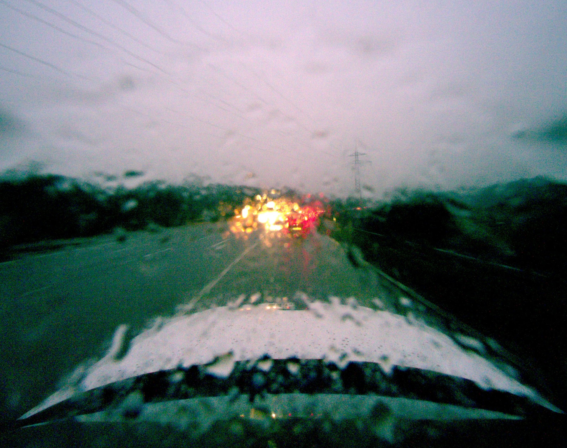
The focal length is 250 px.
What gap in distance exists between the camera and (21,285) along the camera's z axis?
5.38 metres

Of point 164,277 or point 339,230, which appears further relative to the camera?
point 339,230

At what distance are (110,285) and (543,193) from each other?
40.5 m

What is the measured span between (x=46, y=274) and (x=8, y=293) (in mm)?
1563

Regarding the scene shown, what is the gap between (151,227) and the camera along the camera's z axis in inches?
943

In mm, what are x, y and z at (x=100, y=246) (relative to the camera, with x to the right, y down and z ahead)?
(-8596, 1029, 11644)

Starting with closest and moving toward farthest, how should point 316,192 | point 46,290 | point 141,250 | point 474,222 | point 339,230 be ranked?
point 46,290 < point 141,250 < point 474,222 < point 339,230 < point 316,192

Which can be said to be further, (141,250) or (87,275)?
(141,250)

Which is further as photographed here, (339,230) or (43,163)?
(43,163)

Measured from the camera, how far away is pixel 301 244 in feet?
44.9

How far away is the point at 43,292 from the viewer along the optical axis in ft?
15.9

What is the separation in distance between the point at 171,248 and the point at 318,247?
6185 mm

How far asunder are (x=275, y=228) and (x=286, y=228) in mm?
583

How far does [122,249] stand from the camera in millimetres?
10249

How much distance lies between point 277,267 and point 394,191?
14.3 meters

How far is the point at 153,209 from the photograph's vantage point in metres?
25.0

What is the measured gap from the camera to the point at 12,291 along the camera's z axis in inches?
194

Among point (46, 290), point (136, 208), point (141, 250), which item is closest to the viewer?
point (46, 290)

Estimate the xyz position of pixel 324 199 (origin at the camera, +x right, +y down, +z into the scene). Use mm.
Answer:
(10019, -6092, 59996)

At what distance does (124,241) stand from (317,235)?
418 inches

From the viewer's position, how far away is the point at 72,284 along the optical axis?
5.36 m

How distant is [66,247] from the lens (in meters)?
10.9

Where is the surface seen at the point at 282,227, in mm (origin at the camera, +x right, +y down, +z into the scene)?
(-53, 189, 13814)
